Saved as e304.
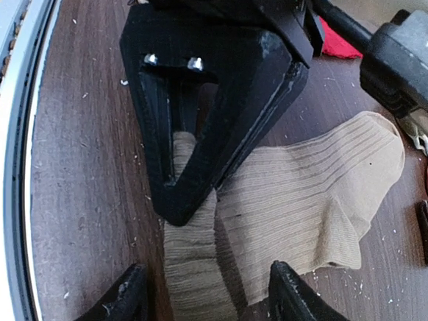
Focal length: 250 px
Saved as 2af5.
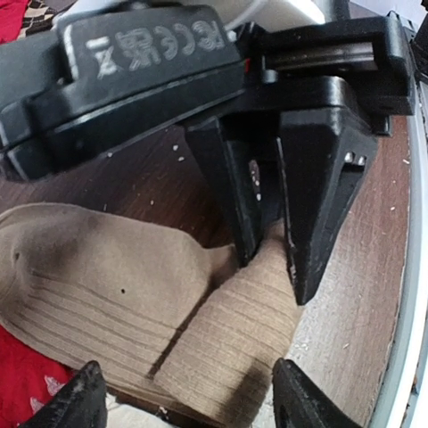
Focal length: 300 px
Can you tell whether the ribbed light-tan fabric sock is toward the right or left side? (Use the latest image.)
left

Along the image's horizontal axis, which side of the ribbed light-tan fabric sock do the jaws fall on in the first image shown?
left

